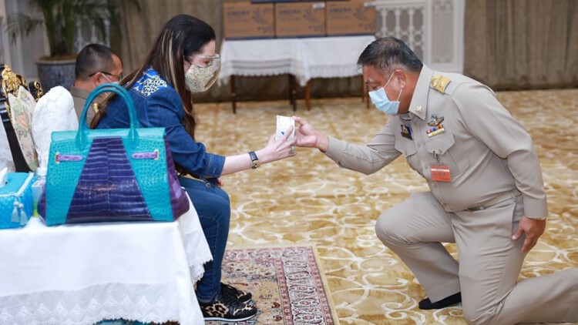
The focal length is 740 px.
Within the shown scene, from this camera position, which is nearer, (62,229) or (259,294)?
(62,229)

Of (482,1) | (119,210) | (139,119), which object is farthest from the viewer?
(482,1)

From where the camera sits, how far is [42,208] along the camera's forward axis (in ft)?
7.49

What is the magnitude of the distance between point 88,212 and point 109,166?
0.15m

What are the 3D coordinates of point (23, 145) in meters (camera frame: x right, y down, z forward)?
(-1.13, -0.07, 3.16)

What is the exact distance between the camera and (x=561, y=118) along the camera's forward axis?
25.1 feet

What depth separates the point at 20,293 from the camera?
227cm

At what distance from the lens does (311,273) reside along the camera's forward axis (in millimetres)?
3744

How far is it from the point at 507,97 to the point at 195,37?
6.91 metres

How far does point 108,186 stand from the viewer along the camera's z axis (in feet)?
7.29

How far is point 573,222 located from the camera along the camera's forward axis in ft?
14.6

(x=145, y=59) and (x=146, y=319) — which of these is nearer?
(x=146, y=319)

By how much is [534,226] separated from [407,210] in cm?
59

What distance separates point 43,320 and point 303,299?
1.41 meters

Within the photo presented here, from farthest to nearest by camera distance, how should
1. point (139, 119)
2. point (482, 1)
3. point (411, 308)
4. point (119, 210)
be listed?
point (482, 1), point (411, 308), point (139, 119), point (119, 210)

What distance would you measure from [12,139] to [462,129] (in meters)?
1.90

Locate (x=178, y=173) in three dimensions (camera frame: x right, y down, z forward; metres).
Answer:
(-0.46, 0.05, 3.07)

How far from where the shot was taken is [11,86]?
320 centimetres

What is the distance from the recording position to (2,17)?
27.5 ft

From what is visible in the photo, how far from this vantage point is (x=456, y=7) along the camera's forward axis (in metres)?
9.38

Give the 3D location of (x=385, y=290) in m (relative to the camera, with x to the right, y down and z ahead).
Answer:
(0.46, 0.61, 3.53)

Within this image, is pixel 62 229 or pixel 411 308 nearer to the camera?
pixel 62 229

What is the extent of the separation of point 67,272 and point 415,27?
7.81 m
